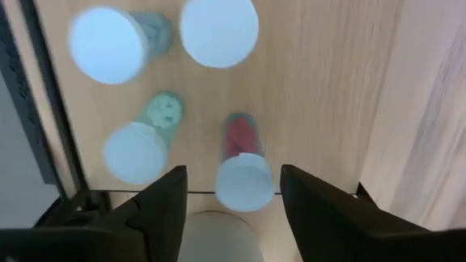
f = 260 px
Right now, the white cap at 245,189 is 1 centimetre from the gripper tips.
